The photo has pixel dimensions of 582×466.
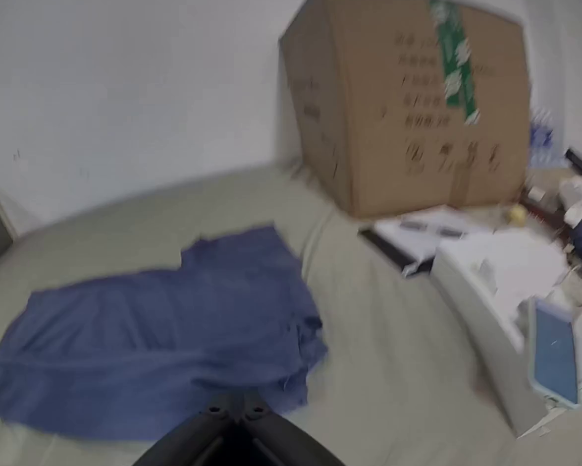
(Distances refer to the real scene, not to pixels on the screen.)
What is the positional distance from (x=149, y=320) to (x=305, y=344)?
0.806 ft

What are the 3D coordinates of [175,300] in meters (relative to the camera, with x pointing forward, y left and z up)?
(0.419, 0.186, -0.107)

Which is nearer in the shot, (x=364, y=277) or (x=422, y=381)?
(x=422, y=381)

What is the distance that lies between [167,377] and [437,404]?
0.317 metres

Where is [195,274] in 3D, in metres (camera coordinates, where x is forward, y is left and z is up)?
(0.472, 0.167, -0.071)

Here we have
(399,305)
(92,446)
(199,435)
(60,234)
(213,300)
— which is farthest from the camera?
(60,234)

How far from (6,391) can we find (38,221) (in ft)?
3.844

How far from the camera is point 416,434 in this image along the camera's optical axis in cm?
21.7

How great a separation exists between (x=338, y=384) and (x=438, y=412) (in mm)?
118

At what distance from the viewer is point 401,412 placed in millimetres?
241

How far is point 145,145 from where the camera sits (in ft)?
3.304

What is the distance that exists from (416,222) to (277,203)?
1.147 ft

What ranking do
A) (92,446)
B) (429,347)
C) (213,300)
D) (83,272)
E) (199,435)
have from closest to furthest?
(199,435)
(92,446)
(429,347)
(213,300)
(83,272)

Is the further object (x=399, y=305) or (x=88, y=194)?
(x=88, y=194)

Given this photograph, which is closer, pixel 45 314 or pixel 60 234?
pixel 45 314

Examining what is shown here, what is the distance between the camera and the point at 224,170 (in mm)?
1111

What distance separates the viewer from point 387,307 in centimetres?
37.5

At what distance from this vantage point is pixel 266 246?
0.527 meters

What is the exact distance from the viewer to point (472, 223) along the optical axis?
1.730ft

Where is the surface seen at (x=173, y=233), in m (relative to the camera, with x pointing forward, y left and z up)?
(0.654, 0.289, 0.003)

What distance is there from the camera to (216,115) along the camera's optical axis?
101.7 centimetres

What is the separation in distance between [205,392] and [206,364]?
0.040 meters

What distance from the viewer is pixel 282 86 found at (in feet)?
3.307
